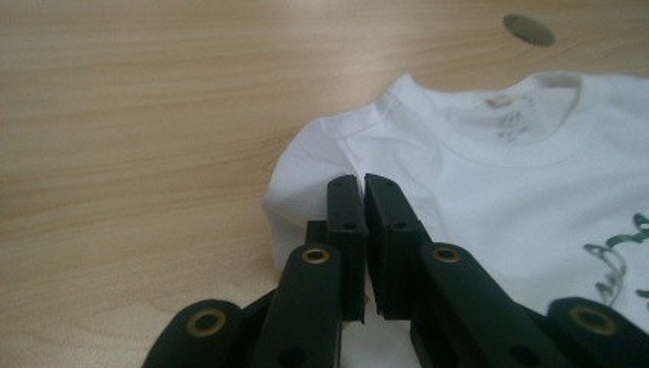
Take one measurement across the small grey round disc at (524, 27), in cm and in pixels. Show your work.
Actual size: about 4.9 cm
Edge pixels: (503, 17), (553, 42)
Size in pixels = sqrt((553 - 503)^2 + (42 - 17)^2) = 56 px
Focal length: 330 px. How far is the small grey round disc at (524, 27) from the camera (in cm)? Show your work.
Distance from the camera = focal length * actual size / size in pixels = 330 * 4.9 / 56 = 28.9 cm
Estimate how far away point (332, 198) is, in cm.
9.6
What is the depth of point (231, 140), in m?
0.17
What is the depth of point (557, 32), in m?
0.30
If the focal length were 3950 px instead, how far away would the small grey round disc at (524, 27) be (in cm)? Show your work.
Distance from the camera = focal length * actual size / size in pixels = 3950 * 4.9 / 56 = 345.6 cm
